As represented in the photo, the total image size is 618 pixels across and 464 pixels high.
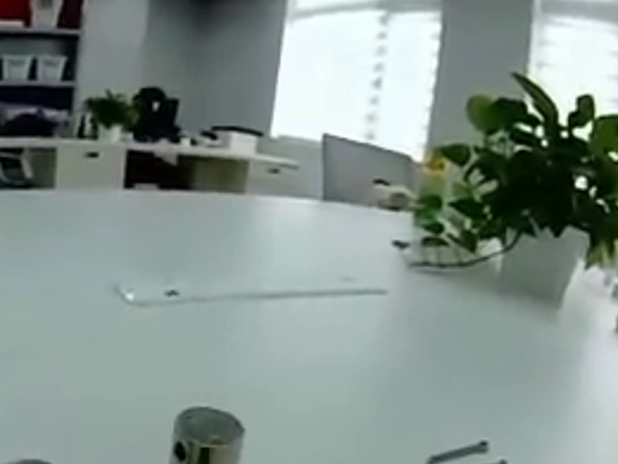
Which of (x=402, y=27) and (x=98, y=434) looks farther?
(x=402, y=27)

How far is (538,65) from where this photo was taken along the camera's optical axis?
8.350ft

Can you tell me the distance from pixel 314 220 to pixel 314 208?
202mm

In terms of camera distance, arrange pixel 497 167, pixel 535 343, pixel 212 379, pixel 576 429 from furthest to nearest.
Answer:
pixel 497 167 > pixel 535 343 > pixel 576 429 > pixel 212 379

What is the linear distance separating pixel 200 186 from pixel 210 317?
3.375 meters

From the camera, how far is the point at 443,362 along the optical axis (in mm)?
392

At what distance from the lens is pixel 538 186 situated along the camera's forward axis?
773mm

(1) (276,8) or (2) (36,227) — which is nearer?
(2) (36,227)

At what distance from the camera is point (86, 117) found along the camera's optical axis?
3.209 meters

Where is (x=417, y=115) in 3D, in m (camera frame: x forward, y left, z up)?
(3.286, -0.748, 0.796)

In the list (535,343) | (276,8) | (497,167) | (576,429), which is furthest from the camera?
(276,8)

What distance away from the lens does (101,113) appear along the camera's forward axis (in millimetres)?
3123

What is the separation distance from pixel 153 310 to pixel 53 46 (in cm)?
527.9

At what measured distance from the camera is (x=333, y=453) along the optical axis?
23.2cm

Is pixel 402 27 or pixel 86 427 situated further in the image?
pixel 402 27

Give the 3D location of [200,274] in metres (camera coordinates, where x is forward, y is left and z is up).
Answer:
(0.470, 0.103, -0.040)

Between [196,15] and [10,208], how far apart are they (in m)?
5.563

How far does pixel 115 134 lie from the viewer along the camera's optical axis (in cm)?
318.2

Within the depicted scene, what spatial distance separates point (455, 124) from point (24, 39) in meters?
4.169

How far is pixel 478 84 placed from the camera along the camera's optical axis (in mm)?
2803

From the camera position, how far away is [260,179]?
329.9cm

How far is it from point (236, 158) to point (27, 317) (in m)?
2.990

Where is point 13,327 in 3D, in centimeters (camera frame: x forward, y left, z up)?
(28.4, 19.3, -5.7)
